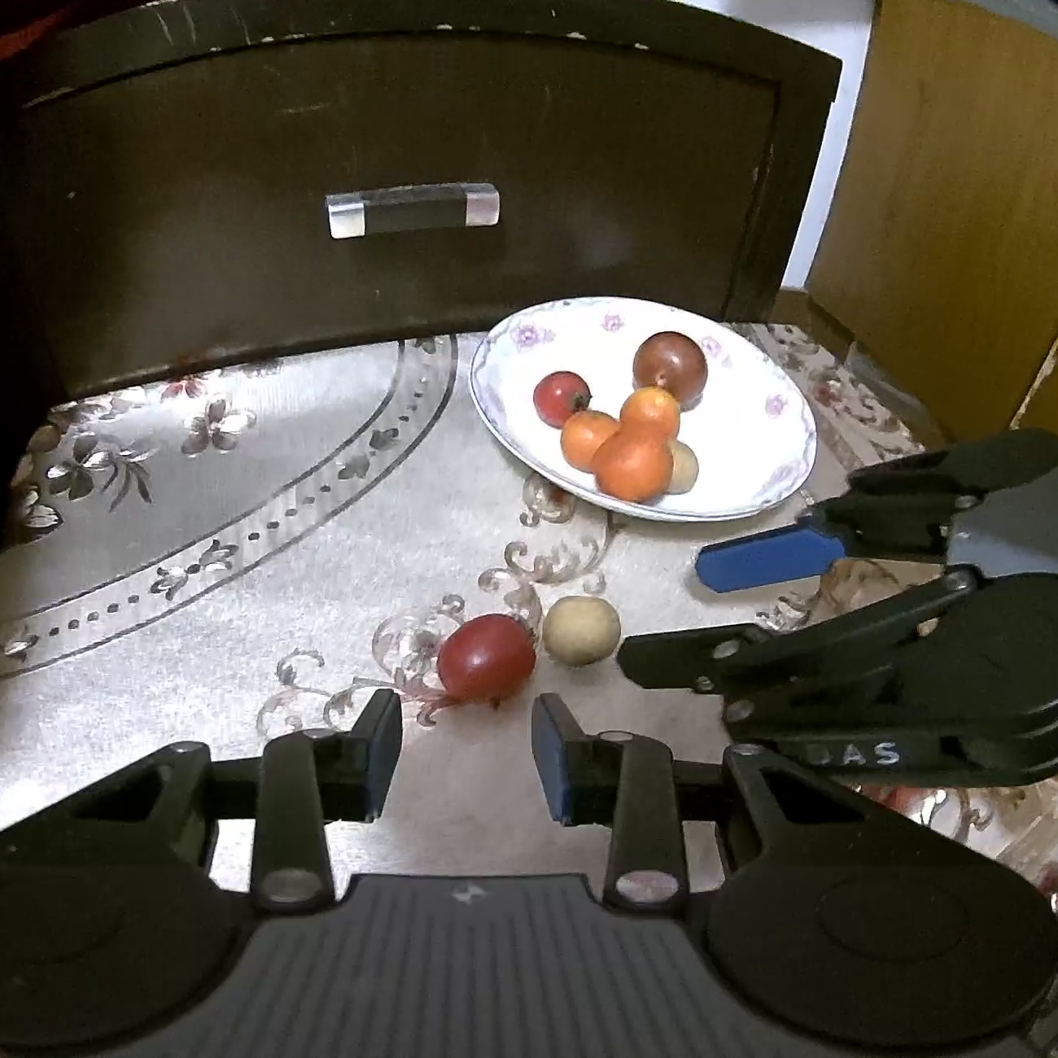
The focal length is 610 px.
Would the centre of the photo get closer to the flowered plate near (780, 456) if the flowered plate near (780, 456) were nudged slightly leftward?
Yes.
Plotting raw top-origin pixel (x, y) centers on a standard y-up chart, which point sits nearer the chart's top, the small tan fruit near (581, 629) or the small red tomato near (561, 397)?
The small tan fruit.
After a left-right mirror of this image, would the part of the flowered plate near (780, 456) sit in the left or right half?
Left.
